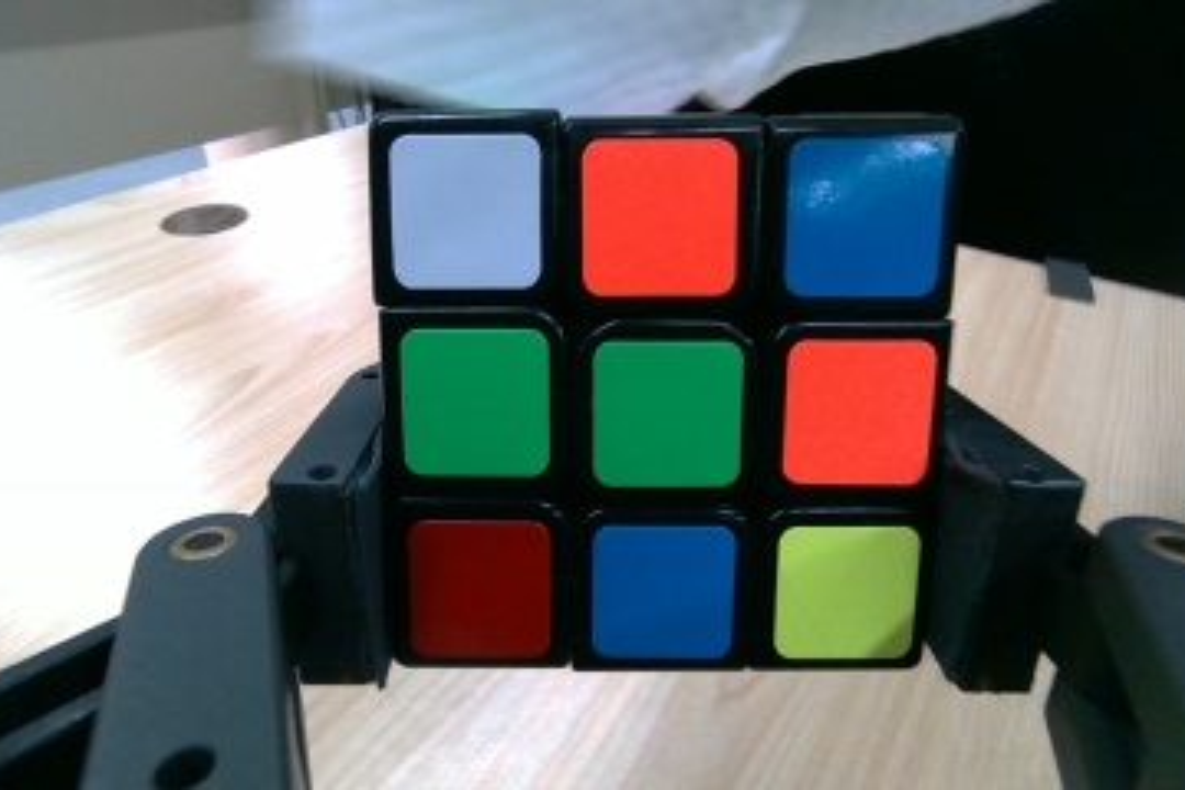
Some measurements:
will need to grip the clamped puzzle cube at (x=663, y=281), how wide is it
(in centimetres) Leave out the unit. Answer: 5.9
